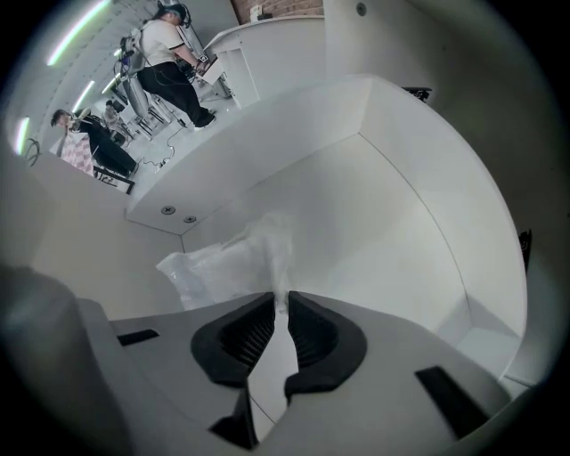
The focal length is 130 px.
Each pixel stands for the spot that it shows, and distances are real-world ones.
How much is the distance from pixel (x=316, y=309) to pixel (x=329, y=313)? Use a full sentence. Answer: Between pixel (x=316, y=309) and pixel (x=329, y=313), the distance is 0.9 centimeters.
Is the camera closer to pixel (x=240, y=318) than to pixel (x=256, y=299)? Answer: yes
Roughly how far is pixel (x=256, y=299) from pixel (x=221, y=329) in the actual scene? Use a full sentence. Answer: From pixel (x=256, y=299) to pixel (x=221, y=329) it is 3.8 centimeters.
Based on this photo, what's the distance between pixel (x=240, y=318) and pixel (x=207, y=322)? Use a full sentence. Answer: The distance of pixel (x=240, y=318) from pixel (x=207, y=322) is about 1.8 centimeters.
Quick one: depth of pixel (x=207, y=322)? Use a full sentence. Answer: The distance from the camera to pixel (x=207, y=322) is 5.5 centimeters.
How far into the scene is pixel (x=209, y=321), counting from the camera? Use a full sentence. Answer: From where the picture was taken, pixel (x=209, y=321) is about 5.6 centimeters away.
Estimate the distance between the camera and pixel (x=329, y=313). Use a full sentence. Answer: The depth of pixel (x=329, y=313) is 6.6 centimeters.
